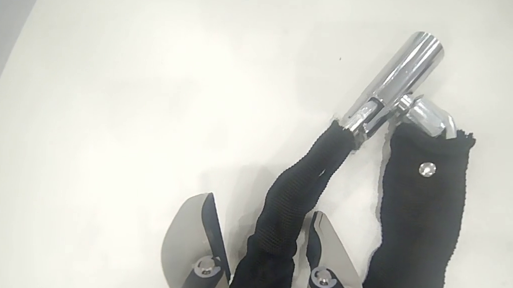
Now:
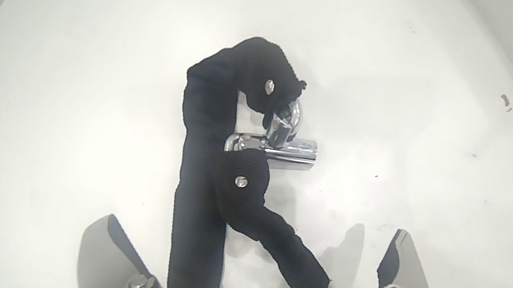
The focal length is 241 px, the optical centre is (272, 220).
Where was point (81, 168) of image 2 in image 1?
out of view
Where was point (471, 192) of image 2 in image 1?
out of view
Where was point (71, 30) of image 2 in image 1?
[89, 120]
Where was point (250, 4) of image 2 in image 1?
[340, 48]
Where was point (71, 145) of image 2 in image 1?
[127, 267]
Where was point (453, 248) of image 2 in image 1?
out of view
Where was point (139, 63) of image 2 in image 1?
[195, 154]
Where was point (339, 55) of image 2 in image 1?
[485, 108]
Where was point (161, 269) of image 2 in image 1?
out of view
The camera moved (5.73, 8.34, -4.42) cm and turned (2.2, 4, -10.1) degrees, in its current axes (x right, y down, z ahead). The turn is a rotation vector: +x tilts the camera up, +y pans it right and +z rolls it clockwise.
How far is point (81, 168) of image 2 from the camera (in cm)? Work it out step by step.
In image 1: out of view, so can't triangulate
Depth by eye ≈ 19.6 cm
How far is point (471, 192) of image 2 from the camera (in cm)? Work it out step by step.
In image 1: out of view, so can't triangulate
Depth by eye ≈ 15.6 cm
